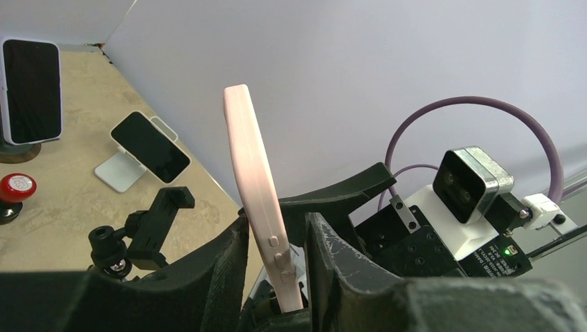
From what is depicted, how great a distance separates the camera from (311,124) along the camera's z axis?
0.78 metres

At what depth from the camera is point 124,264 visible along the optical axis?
267 millimetres

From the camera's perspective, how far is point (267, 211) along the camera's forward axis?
0.345 feet

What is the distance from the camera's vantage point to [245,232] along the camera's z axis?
12.8 centimetres

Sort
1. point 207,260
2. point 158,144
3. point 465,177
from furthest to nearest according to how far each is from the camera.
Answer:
point 158,144, point 465,177, point 207,260

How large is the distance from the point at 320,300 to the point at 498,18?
74.6 centimetres

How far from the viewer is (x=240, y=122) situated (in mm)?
111

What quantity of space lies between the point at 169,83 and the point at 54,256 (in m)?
0.54

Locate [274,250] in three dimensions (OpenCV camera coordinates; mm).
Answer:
(-9, 32, 118)

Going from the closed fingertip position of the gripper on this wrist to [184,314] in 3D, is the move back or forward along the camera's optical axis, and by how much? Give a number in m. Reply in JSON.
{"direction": "back", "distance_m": 0.088}

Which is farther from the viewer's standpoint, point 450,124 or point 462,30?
point 450,124

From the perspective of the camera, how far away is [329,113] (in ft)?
2.48

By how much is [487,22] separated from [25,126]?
0.86 metres

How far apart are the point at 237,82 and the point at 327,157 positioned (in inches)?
12.17

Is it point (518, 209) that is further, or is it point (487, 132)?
point (487, 132)

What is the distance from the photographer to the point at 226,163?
869 millimetres

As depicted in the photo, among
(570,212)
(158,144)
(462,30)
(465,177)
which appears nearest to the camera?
(465,177)

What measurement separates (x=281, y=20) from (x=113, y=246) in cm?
63.5

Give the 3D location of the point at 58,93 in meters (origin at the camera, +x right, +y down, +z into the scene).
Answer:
(-0.372, -0.117, 0.457)

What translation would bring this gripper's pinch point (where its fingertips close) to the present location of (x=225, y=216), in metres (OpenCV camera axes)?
(-0.183, 0.101, 0.634)

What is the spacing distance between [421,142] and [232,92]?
69.0cm

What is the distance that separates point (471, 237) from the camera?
0.20 m

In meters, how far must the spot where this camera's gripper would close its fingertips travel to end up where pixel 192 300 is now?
0.09

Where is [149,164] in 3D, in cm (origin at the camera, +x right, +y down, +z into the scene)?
(-29.2, -0.9, 58.5)

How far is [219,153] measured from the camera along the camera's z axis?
86.4 cm

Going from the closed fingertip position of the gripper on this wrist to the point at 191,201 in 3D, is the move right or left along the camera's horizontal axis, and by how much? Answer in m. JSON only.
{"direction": "left", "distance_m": 0.093}

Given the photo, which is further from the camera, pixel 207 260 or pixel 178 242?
pixel 178 242
